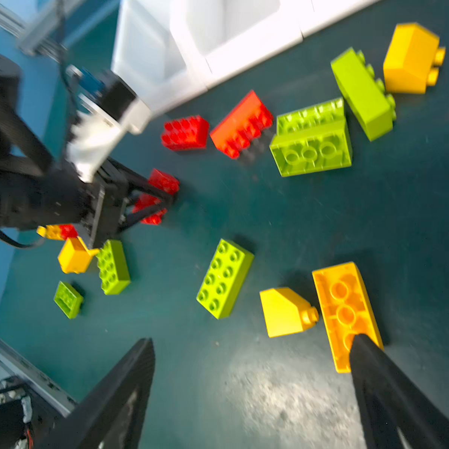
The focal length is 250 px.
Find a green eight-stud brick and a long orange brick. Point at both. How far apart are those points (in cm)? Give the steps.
Green eight-stud brick: at (224, 278), depth ≈ 24.4 cm
Long orange brick: at (342, 307), depth ≈ 18.1 cm
Offset across the image ≈ 8.9 cm
Depth offset = 24.4 - 18.1 = 6.3 cm
Distance = √(offset across the image² + depth offset²) = √(8.9² + 6.3²) = 10.9 cm
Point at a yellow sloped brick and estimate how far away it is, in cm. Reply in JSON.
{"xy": [286, 313], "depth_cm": 19.2}
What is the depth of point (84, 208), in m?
0.248
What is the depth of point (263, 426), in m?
0.214
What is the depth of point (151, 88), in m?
0.366
